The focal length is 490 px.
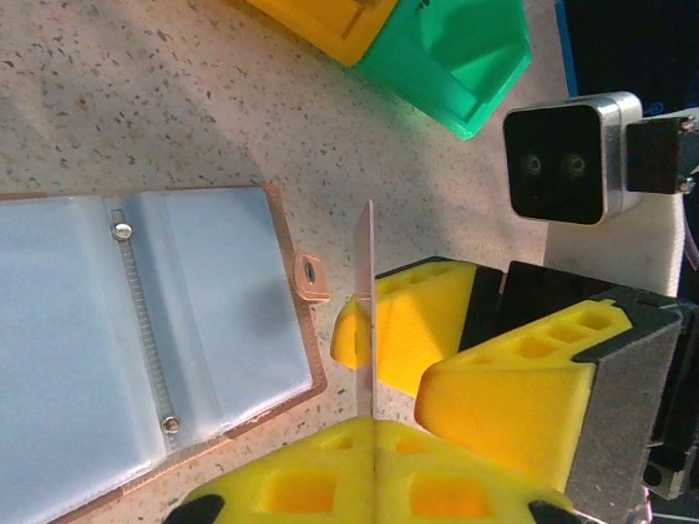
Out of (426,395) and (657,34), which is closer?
(426,395)

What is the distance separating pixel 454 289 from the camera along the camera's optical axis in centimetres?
17.8

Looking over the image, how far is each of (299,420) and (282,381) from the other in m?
0.026

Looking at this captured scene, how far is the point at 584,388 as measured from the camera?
10.5 cm

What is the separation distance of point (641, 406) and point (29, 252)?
18.0 cm

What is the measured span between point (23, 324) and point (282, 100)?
0.535ft

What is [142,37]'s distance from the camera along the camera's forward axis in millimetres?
205

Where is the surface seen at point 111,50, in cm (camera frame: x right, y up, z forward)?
(-9.3, 8.3, 19.4)

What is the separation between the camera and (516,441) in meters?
0.109

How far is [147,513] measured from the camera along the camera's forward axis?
17.1 cm

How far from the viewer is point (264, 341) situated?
0.211 metres

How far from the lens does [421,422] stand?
0.115m

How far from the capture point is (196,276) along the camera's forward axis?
0.195 m

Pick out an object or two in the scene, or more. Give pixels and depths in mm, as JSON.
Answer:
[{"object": "card holder", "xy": [95, 346], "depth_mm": 162}]

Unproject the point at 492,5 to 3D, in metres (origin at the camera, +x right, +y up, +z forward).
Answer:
(0.101, 0.181, 0.339)

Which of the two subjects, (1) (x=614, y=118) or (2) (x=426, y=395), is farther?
(1) (x=614, y=118)

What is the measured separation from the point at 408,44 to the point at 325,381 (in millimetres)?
187

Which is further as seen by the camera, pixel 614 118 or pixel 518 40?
pixel 518 40
